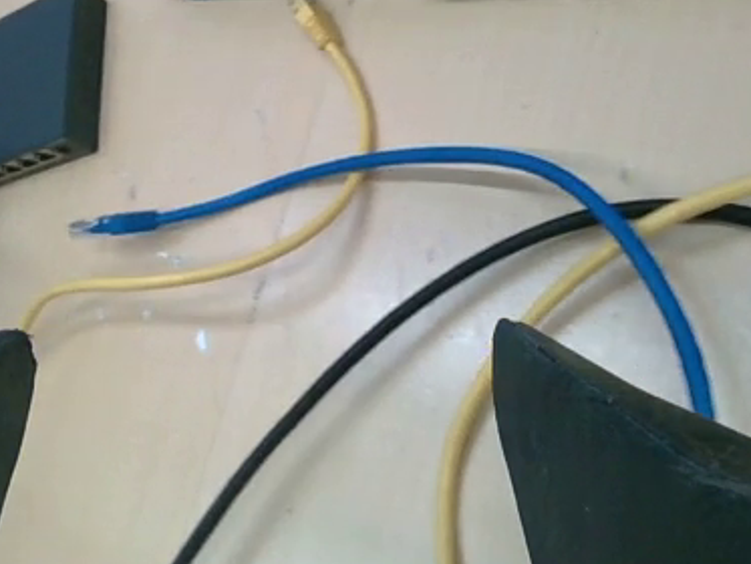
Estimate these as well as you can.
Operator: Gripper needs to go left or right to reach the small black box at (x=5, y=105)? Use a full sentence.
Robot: The small black box at (x=5, y=105) is positioned to the gripper's left.
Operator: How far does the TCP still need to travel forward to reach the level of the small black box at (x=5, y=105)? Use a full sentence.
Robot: To be level with the small black box at (x=5, y=105), the gripper must still advance 27.3 centimetres.
